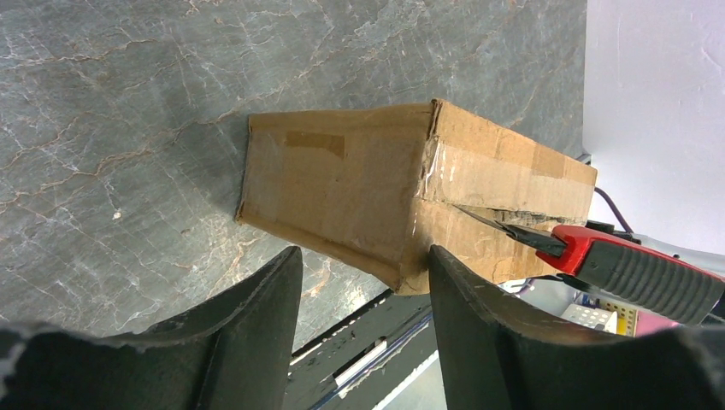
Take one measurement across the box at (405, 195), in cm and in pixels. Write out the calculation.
Physical span: about 7.3 cm
Opposite edges: (370, 273), (447, 103)
Span in the image = sqrt((447 - 370)^2 + (273 - 103)^2) = 187 px
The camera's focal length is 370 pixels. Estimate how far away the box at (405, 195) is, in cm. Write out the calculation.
Depth = focal length * physical span / span in the image = 370 * 7.3 / 187 = 14.4 cm
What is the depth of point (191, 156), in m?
0.237
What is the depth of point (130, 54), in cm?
20.7
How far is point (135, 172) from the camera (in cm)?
21.8
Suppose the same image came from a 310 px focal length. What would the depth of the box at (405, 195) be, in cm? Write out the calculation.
Depth = focal length * physical span / span in the image = 310 * 7.3 / 187 = 12.1 cm
